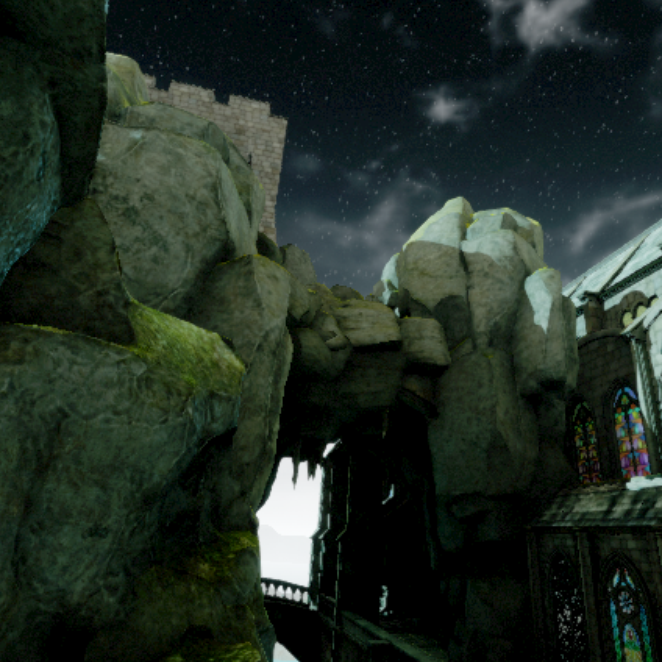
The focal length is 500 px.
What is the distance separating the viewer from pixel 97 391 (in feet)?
17.0

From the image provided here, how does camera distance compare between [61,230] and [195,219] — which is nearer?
[61,230]

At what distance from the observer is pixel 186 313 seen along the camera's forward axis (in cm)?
1059

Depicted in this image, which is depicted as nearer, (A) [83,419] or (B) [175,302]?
(A) [83,419]

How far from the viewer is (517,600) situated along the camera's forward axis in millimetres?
20037

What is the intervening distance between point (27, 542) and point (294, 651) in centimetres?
3729

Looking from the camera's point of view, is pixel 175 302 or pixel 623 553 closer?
pixel 175 302

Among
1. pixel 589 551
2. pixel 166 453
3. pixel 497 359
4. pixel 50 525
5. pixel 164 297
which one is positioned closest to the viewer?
pixel 50 525

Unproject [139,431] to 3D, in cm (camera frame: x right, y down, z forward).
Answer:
(-204, 107, 539)

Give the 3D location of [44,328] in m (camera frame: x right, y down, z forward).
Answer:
(-2.80, -0.03, 4.97)

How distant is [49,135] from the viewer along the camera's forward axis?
4.74m

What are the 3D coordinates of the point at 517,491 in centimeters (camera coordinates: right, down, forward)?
(787, 672, 2084)

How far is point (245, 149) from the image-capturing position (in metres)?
27.3

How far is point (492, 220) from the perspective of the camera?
26435mm

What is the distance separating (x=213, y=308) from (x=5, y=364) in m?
6.24

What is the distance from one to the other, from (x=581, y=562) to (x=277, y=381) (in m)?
13.2

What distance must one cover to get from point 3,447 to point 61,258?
111 inches

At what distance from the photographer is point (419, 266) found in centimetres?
2725

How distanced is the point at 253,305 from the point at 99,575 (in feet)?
20.6

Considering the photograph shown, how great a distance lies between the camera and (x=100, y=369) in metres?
5.29

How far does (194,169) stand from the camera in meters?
11.2

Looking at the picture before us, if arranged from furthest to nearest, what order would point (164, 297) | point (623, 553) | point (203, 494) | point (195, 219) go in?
point (623, 553)
point (195, 219)
point (164, 297)
point (203, 494)

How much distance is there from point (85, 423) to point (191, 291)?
6.00 m
